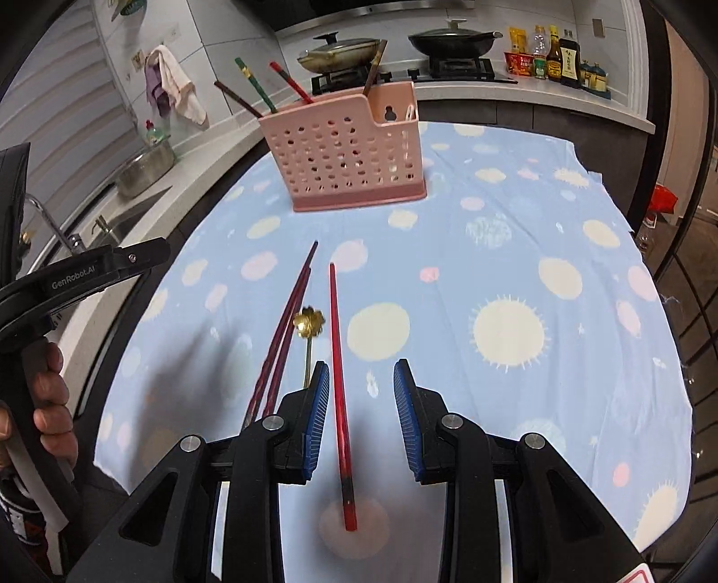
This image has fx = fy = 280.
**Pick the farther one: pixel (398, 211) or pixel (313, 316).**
pixel (398, 211)

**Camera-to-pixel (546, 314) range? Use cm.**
19.9

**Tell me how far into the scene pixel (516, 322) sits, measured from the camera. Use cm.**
20.1

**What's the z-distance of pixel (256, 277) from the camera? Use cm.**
30.4

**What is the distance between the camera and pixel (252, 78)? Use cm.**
25.7

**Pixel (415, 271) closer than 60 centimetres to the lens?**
yes

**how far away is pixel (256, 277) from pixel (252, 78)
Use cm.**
27.0

